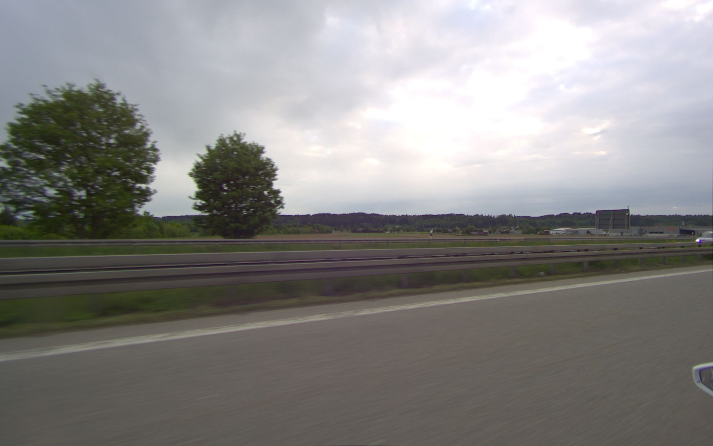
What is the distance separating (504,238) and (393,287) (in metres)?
28.3

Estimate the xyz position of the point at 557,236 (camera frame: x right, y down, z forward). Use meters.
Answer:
(20.49, 1.11, 37.75)

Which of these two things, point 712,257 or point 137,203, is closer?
point 712,257

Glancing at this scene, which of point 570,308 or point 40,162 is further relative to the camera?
point 40,162

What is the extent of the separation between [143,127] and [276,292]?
2335cm

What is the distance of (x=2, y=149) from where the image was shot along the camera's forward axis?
19479 millimetres

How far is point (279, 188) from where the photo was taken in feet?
93.0

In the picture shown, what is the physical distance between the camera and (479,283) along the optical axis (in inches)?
355

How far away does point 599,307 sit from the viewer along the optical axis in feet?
22.6

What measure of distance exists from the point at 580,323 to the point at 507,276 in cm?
505

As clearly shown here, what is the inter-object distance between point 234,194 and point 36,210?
1362 centimetres

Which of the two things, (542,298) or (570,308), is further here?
(542,298)

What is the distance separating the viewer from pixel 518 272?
36.5 feet

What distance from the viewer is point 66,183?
22827 mm

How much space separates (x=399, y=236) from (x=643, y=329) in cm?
2194

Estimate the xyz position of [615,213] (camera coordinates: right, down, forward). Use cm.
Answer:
(3432, -152, 4893)

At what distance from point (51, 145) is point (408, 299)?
25.1 m

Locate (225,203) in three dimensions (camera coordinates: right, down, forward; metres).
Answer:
(-9.35, -1.50, 25.55)

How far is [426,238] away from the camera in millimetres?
28764

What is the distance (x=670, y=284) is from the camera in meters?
9.71

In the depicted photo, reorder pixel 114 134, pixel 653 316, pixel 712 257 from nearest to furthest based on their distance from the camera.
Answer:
pixel 653 316 → pixel 712 257 → pixel 114 134

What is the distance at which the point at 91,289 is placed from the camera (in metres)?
5.33

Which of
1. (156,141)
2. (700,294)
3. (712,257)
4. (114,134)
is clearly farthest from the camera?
(156,141)
